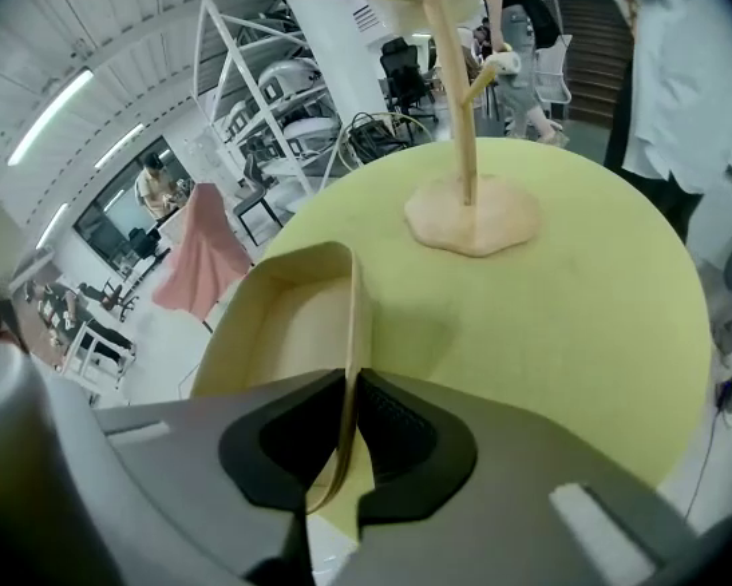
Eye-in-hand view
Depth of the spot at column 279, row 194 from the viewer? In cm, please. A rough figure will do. 223 cm
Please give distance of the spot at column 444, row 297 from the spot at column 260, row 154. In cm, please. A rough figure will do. 247 cm
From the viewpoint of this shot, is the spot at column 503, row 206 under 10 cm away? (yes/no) no
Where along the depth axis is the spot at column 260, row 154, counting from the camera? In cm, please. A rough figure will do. 172 cm
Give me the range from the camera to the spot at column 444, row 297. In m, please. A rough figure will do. 0.17 m
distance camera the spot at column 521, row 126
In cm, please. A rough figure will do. 111 cm
